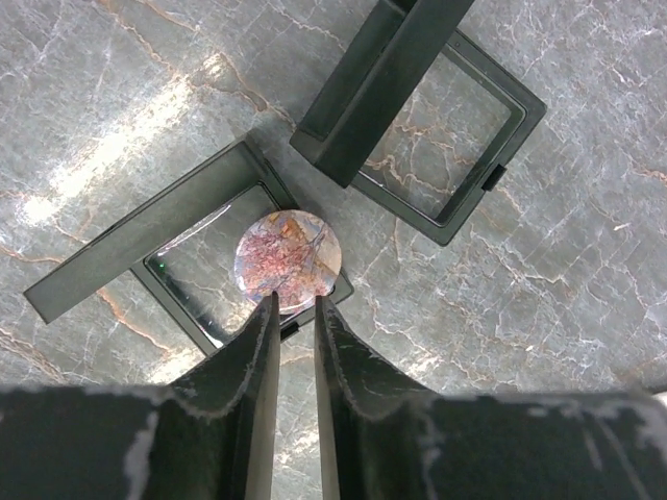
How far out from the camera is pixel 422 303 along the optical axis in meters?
0.214

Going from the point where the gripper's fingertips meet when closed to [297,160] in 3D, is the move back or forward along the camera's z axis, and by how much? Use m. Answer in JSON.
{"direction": "forward", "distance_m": 0.033}

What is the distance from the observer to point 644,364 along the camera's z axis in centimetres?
25.2

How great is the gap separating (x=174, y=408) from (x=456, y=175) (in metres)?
0.179

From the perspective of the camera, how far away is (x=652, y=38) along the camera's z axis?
0.195 meters

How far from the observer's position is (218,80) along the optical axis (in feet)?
0.546

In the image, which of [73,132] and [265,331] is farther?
[73,132]

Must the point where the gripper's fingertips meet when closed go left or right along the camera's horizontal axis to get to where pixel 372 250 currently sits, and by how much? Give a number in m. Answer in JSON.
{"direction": "right", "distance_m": 0.029}

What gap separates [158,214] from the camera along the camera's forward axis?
0.162m

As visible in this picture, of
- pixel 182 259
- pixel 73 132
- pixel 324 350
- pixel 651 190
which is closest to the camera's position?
pixel 324 350

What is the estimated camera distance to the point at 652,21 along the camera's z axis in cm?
19.3

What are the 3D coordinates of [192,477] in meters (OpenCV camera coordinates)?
(-0.014, 0.022, 0.042)

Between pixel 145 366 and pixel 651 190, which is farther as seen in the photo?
pixel 651 190

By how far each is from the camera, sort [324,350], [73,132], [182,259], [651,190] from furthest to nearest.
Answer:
[651,190], [182,259], [73,132], [324,350]

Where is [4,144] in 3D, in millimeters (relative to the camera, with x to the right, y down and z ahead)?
(-122, -39, 158)

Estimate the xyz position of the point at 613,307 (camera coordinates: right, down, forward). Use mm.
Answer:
(141, 29, 236)

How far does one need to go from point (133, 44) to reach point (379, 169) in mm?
105

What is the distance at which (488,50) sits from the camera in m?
0.183

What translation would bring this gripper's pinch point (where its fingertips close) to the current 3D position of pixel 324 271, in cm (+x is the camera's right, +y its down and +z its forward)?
(0.8, -1.0, 3.3)

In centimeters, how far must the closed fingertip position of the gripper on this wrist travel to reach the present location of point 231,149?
6.4

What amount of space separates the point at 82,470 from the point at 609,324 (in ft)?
0.863

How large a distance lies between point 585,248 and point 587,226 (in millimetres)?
11

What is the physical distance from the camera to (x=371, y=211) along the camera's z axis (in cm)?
19.5

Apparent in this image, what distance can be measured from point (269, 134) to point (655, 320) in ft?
0.719

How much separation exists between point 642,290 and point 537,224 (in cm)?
7.4

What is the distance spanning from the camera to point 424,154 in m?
0.191
